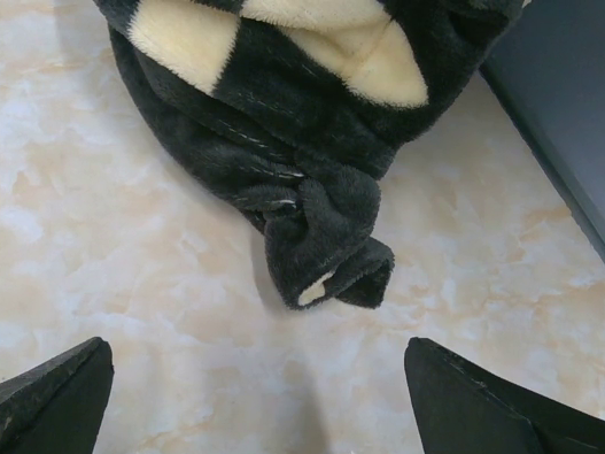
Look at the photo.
Question: How much further along its pointing direction must the tool tip go to reach the level of the black flowered plush blanket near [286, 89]?
(A) 10 centimetres
(B) 6 centimetres
(C) 3 centimetres
(D) 2 centimetres
Answer: (A)

Question: For the black flowered plush blanket, what's the left/right correction for the gripper?
Answer: right: 1 centimetre

